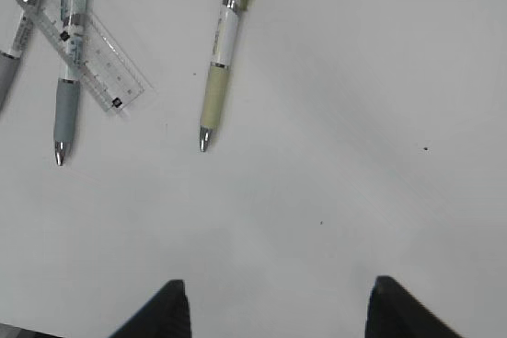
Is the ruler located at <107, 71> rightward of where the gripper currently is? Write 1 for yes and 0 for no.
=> 0
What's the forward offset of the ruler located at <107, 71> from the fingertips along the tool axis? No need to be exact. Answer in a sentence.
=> Looking down the gripper's axis, the fingertips are behind the ruler located at <107, 71> by 8 inches.
